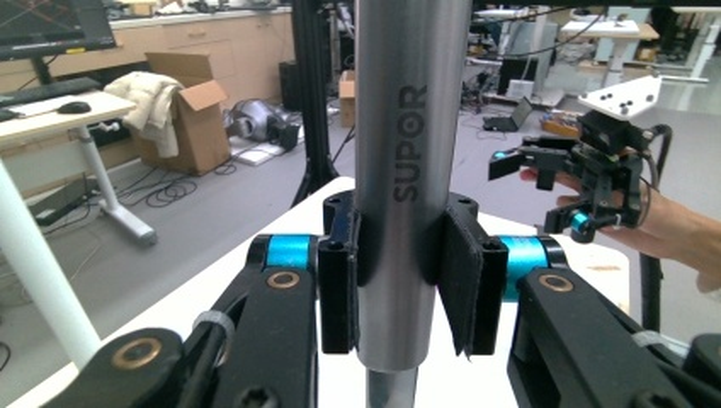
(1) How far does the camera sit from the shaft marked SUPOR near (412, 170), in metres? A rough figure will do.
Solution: 0.08
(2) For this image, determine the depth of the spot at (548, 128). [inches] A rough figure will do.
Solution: 115
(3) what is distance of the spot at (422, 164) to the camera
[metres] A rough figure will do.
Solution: 0.08
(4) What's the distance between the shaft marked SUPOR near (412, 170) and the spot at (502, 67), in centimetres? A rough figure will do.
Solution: 382
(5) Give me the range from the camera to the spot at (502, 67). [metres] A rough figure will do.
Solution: 3.44
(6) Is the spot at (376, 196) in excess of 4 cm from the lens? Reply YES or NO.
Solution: YES
